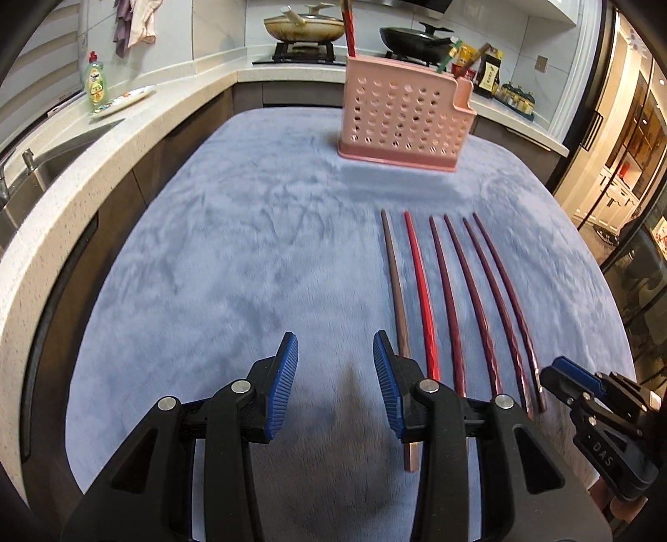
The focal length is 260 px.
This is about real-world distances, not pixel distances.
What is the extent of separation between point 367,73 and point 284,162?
0.519ft

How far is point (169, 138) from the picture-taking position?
1.125 ft

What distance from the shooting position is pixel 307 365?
162mm

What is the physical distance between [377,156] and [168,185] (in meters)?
0.288

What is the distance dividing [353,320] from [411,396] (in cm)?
11.2

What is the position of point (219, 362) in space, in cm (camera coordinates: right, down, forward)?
(-7.9, 6.3, 15.6)

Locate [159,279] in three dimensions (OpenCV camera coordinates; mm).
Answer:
(-155, 8, 190)

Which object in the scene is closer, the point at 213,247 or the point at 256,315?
the point at 256,315

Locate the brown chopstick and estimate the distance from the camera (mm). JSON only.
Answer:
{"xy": [394, 284], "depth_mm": 207}

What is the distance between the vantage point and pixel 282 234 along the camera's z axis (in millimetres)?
232

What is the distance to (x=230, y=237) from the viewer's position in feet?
0.740

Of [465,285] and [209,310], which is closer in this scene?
[209,310]

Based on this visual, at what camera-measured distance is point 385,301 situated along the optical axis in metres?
0.199

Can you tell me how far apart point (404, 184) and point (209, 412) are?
0.312 meters

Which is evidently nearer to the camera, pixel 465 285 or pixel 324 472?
pixel 324 472

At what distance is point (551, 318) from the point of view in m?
0.196

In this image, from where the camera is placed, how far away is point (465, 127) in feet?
0.938

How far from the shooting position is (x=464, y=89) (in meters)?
0.273
